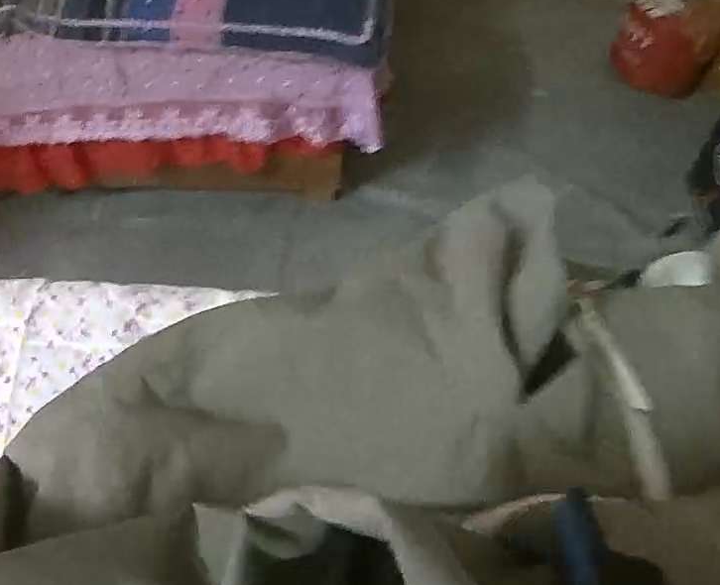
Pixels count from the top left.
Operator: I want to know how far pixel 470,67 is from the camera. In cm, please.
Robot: 164.6
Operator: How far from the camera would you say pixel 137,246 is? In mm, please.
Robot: 1215
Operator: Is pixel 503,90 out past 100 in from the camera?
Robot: No
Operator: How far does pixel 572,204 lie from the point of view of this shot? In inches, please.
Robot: 52.9
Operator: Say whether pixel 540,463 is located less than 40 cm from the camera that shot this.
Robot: Yes
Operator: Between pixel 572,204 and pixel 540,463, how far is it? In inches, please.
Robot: 49.4
